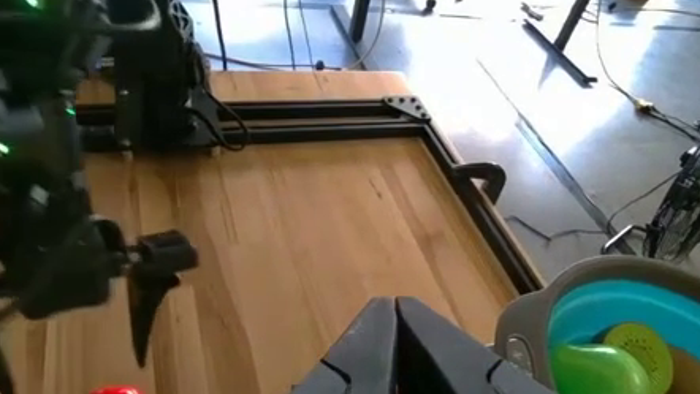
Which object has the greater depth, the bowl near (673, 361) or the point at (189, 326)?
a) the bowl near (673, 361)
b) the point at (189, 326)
b
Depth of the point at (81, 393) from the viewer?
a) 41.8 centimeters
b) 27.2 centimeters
a
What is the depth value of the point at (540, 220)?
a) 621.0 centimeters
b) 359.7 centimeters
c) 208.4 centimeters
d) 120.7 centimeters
c
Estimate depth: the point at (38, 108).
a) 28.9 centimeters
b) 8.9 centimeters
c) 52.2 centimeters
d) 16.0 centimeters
a
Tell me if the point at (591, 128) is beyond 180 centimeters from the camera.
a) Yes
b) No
a
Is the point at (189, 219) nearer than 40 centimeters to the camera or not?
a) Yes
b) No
b
